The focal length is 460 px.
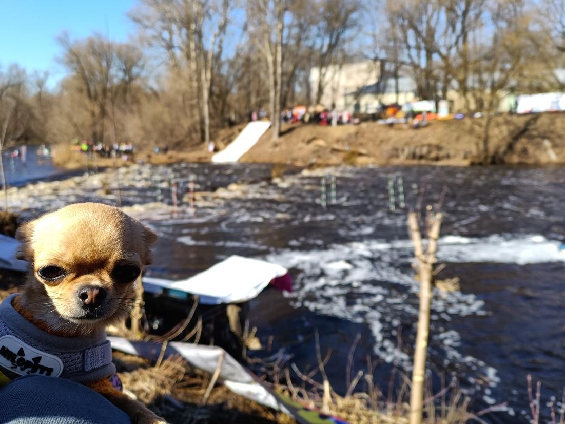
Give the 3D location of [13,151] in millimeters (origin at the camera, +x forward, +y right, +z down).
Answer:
(50015, -29807, -6728)

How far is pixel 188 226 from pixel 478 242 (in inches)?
381

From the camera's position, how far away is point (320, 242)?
560 inches

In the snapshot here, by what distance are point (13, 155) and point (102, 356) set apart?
4940 cm

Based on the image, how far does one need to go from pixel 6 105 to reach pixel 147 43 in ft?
124

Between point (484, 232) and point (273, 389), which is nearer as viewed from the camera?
point (273, 389)

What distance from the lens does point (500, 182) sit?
2459cm

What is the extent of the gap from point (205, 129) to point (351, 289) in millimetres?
38933

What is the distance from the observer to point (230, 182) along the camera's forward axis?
27.4 m

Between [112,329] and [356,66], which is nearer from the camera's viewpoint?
[112,329]

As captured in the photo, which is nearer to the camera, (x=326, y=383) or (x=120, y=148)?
(x=326, y=383)

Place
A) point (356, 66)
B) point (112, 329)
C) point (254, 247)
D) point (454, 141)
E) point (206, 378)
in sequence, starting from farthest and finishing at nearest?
1. point (356, 66)
2. point (454, 141)
3. point (254, 247)
4. point (112, 329)
5. point (206, 378)

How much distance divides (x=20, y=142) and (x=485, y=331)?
2558 inches

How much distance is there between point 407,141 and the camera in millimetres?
36672

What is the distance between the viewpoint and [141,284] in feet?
19.1

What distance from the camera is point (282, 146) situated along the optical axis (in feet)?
135

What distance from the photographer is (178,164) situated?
127ft

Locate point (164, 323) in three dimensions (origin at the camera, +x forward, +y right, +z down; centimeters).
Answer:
(674, -175, 165)

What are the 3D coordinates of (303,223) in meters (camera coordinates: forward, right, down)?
(16.88, 0.77, 0.41)

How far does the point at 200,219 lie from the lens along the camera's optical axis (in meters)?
17.6

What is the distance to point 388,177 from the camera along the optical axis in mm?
27678

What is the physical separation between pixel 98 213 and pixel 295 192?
22.3m

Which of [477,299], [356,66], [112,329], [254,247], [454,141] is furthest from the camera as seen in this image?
[356,66]
